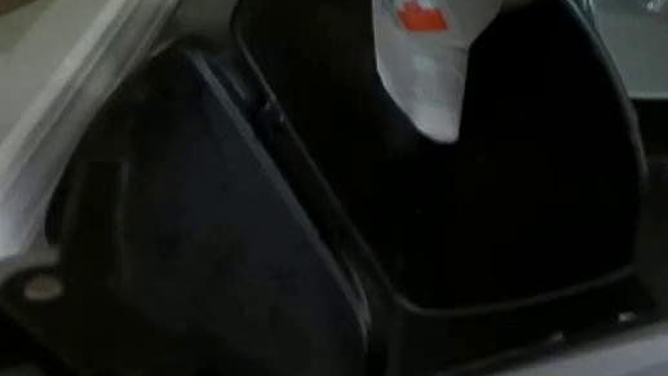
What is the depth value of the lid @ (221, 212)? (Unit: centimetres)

80.3 centimetres.

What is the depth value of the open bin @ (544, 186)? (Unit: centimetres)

100.3 centimetres.

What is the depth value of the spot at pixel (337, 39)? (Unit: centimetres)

98.7 centimetres.

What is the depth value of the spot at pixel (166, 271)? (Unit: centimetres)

74.1 centimetres.

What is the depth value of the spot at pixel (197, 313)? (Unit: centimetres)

76.9 centimetres.

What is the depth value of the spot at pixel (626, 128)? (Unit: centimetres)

79.7 centimetres.

